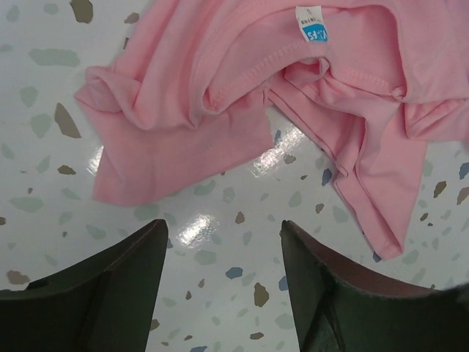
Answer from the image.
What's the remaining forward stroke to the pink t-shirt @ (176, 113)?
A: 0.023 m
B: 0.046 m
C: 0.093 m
C

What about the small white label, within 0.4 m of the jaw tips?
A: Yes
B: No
A

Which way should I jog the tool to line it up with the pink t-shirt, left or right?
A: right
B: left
B

